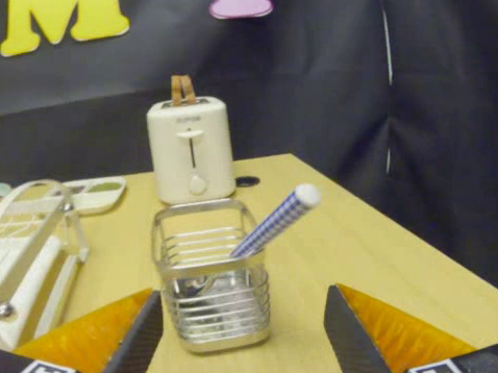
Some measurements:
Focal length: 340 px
the toaster width (real): 0.117 meters
the toaster depth: 0.464 meters
